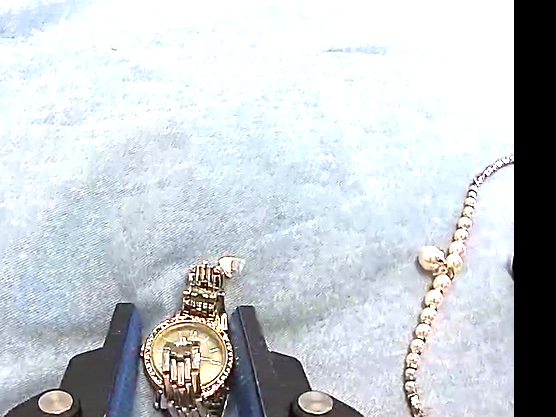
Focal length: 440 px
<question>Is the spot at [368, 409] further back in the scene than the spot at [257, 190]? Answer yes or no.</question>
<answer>No</answer>
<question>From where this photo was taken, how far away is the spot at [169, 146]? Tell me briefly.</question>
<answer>I'd estimate 138mm.</answer>
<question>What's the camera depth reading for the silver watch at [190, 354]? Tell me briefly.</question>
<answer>104mm or so.</answer>
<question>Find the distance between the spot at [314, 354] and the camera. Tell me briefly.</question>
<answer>That's 115mm.</answer>
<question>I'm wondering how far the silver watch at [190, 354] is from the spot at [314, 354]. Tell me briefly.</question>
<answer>Looks like 34mm.</answer>
